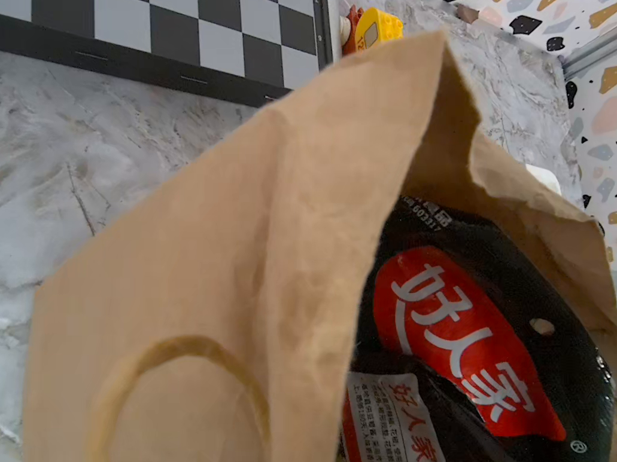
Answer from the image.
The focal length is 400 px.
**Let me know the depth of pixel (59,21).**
28.2 centimetres

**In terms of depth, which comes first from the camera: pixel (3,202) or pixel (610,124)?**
Pixel (3,202)

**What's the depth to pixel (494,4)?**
67.2 centimetres

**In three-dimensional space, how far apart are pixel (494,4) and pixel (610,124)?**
31.0 centimetres

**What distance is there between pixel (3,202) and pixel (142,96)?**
13.4 centimetres

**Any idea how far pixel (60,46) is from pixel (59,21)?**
1.8 centimetres

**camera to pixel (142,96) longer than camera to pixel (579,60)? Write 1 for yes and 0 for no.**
0

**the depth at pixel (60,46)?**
29.4 centimetres

